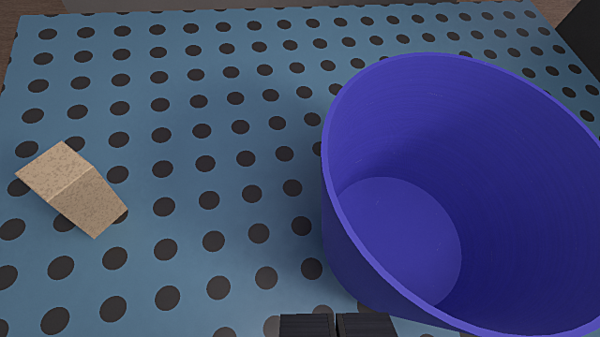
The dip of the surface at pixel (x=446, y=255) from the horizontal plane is 0 degrees.
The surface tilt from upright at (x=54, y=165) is 90 degrees.
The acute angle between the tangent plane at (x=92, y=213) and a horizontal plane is 90 degrees.
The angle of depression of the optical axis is 60 degrees.
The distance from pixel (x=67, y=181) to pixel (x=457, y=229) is 13.0 in.
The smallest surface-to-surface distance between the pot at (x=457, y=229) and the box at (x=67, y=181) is 6.3 in.
